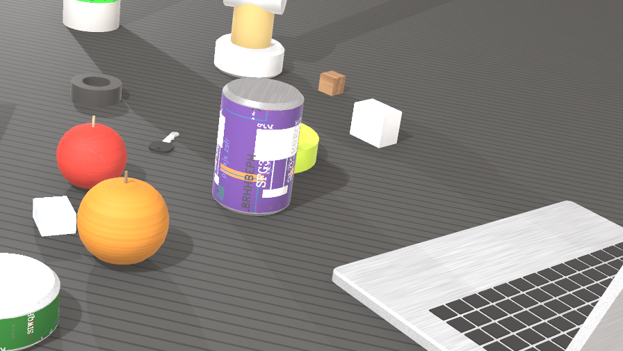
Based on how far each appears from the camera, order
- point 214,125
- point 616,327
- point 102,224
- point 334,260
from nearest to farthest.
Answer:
1. point 616,327
2. point 102,224
3. point 334,260
4. point 214,125

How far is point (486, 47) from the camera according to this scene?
156.0cm

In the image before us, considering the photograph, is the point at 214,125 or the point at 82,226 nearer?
the point at 82,226

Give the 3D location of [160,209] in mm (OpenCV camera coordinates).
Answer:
(-119, 27, 803)

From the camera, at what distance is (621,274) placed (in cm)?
61.6

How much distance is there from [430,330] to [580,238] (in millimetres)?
251

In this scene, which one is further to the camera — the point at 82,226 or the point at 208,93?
the point at 208,93

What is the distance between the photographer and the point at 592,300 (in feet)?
2.768

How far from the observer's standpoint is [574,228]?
0.970 m

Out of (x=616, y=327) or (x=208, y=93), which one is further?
(x=208, y=93)

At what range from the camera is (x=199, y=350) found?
72.5cm

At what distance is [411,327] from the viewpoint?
0.771 m

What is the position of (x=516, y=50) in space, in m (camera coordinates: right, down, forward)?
(0.316, -0.192, 1.565)

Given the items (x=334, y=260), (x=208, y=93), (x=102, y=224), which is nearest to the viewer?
(x=102, y=224)

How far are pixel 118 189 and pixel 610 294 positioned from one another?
37.9cm

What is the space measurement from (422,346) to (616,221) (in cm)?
35.4

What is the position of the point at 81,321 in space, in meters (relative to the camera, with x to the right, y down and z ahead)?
(-0.167, 0.106, 0.739)

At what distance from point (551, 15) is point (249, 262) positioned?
112.5 cm

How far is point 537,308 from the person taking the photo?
2.685ft

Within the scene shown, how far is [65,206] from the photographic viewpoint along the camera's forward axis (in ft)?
2.825

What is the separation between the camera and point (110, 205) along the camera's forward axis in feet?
2.573

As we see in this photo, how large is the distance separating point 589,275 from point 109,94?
0.553 meters

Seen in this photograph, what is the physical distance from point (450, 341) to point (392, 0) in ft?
3.556
